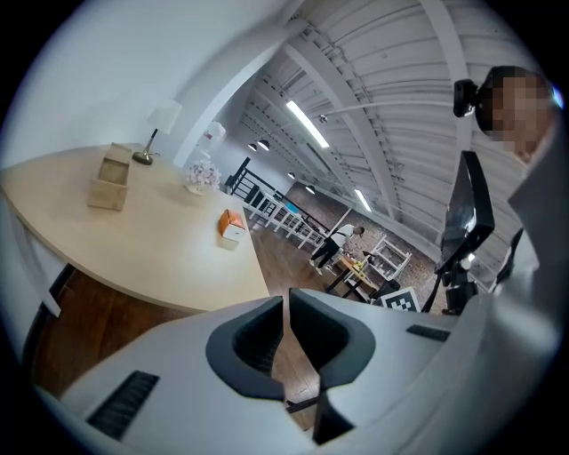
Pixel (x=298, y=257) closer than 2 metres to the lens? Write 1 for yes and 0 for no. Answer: 0
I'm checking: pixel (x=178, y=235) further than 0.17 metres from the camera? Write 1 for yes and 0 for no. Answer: 1
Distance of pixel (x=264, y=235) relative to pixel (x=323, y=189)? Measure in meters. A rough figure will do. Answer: 3.2 metres or so.
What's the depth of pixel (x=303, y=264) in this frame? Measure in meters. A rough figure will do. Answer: Looks like 3.1 metres.
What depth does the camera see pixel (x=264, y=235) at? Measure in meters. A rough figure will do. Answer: About 3.0 metres.
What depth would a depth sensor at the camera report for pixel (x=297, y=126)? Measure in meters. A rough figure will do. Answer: Roughly 3.2 metres.
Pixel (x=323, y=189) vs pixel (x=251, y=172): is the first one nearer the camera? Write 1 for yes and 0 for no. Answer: 0
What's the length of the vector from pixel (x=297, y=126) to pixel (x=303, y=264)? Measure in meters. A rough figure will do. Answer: Roughly 3.7 metres in a straight line.
